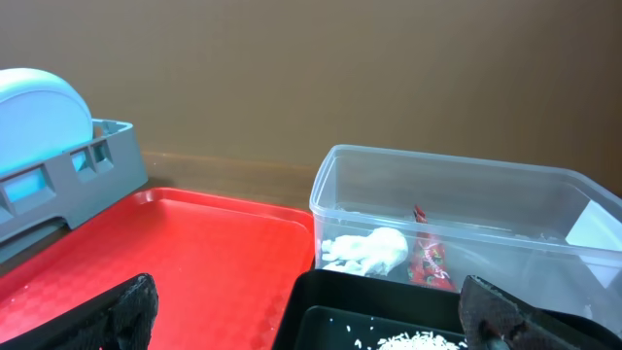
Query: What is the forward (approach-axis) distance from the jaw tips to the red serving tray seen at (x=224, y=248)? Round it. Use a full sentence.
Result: Along where the gripper points, the separation between its tips and the red serving tray seen at (x=224, y=248) is 25 centimetres.
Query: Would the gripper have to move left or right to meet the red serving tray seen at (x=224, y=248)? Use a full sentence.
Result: With the gripper as reference, the red serving tray seen at (x=224, y=248) sits to the left.
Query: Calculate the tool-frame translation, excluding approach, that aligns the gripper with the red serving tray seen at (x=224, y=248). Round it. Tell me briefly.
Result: Shift 11 centimetres to the left and 18 centimetres down.
